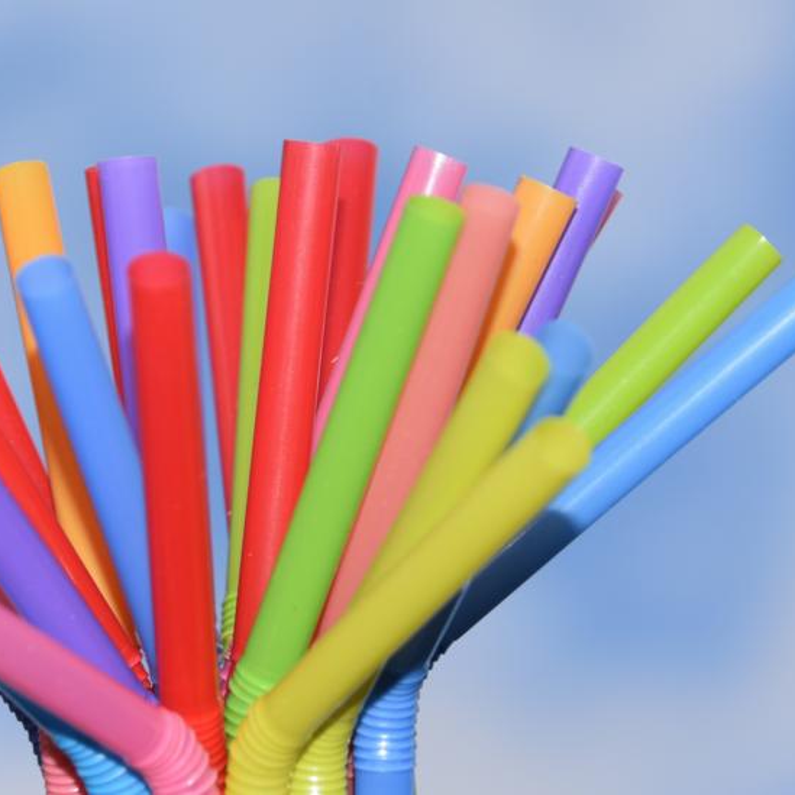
Seen from the camera, the pink straw at (x=430, y=384) lies at a depth of 28.7 centimeters.
The actual distance between the blue straw at (x=94, y=427) and the pink straw at (x=430, y=384) is close to 3.3 centimeters.
The depth of the red straw at (x=177, y=495) is 27.7 centimeters.
